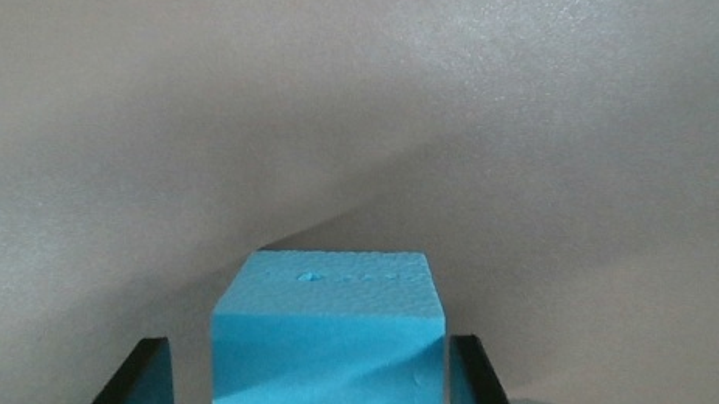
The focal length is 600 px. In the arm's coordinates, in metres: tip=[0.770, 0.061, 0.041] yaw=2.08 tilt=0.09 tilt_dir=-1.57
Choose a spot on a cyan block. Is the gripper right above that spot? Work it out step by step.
Cyan block: pixel (326, 341)
Spot straight below the gripper: (310, 353)
Offset right in the picture ≈ 0.005 m
Offset up in the picture ≈ 0.007 m
Picture right, in the arm's axes = (cos(yaw), sin(yaw)) = (cos(2.08), sin(2.08)) = (-0.487, 0.873)
Picture up, in the arm's axes = (-sin(yaw), cos(yaw)) = (-0.873, -0.487)
Move = offset right * picture right + offset up * picture up = 0.005 * (-0.487, 0.873) + 0.007 * (-0.873, -0.487) = (-0.009, 0.001) m
Target = tip + move = (0.770, 0.061) + (-0.009, 0.001) = (0.761, 0.062) m
Distance to move = sqrt((-0.009)^2 + 0.001^2) = 0.009 m
Lined up (within 0.02 m)? 0.009 < 0.02, so yes
